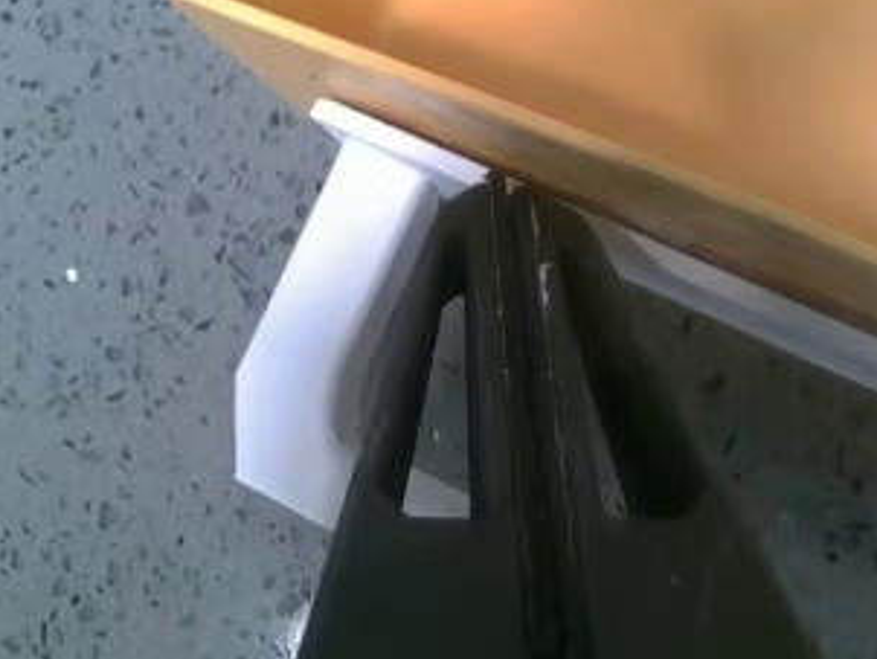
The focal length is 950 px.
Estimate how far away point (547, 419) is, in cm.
9.0
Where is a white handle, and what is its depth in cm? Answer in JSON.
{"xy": [376, 204], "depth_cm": 14.1}
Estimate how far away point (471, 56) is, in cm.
17.0
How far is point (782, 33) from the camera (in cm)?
16.3
